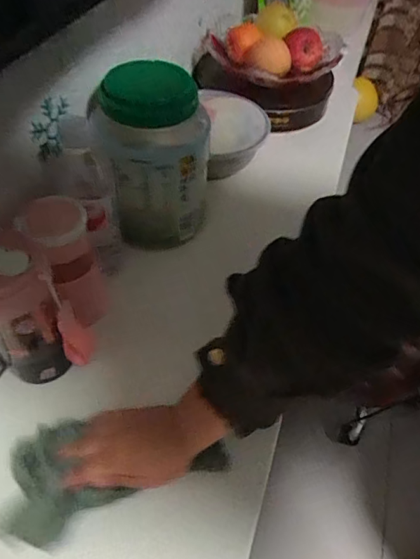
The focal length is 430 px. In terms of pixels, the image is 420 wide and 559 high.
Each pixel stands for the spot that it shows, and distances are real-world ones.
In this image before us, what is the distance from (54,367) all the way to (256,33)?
0.776 metres

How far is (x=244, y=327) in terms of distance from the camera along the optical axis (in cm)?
32.7

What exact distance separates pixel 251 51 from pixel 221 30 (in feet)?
0.660

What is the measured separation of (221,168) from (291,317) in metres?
0.453

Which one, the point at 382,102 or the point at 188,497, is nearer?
the point at 188,497

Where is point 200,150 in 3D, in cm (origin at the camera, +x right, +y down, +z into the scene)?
(-1.3, -16.7, 55.1)

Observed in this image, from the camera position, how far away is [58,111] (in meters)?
0.492

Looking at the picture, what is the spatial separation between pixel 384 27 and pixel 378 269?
183.9 centimetres

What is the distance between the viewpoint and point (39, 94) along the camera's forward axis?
444 mm

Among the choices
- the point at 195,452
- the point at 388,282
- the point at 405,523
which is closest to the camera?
the point at 388,282

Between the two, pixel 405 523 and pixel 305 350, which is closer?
pixel 305 350

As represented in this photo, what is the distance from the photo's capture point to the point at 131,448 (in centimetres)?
40.5

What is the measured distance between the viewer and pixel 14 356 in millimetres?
431

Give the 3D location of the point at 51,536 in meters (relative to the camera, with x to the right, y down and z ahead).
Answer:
(-0.146, 0.236, 0.391)

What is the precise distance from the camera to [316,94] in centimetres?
86.6

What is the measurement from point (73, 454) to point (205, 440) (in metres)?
0.133

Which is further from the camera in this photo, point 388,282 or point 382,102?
point 382,102

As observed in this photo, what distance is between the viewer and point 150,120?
51.3 centimetres

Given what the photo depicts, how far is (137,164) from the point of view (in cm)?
51.5

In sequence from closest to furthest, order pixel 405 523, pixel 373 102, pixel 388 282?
pixel 388 282 → pixel 405 523 → pixel 373 102

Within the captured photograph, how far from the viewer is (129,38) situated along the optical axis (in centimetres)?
62.2

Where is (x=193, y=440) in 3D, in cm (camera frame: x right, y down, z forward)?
(-1.5, 15.0, 39.7)

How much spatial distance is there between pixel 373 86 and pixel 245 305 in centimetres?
188.1
